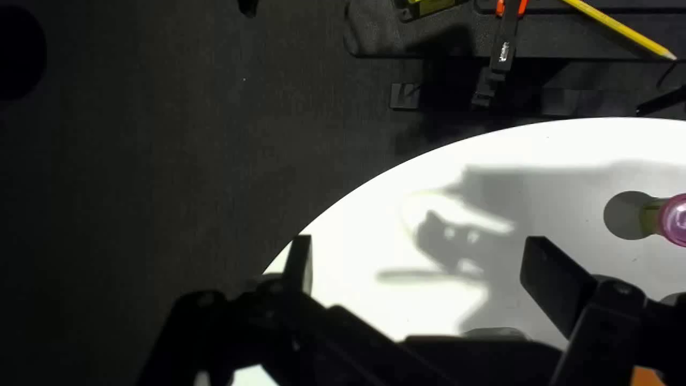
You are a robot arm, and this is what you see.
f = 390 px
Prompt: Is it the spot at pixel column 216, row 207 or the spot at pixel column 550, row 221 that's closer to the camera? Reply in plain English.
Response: Comparing the spot at pixel column 216, row 207 and the spot at pixel column 550, row 221, the smaller distance from the camera belongs to the spot at pixel column 550, row 221.

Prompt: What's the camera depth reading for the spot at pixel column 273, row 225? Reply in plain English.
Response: The camera's distance to the spot at pixel column 273, row 225 comes out to 1.35 meters.

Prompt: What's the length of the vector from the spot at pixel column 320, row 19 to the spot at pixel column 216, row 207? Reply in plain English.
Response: The distance of the spot at pixel column 320, row 19 from the spot at pixel column 216, row 207 is about 0.73 meters.

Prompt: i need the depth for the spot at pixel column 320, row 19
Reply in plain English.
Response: The range from the camera to the spot at pixel column 320, row 19 is 1.28 meters.

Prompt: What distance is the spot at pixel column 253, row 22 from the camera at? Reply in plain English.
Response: The spot at pixel column 253, row 22 lies at roughly 1.33 meters from the camera.

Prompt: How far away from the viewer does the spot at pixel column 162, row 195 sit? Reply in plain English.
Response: By my estimate, the spot at pixel column 162, row 195 is 1.43 meters from the camera.

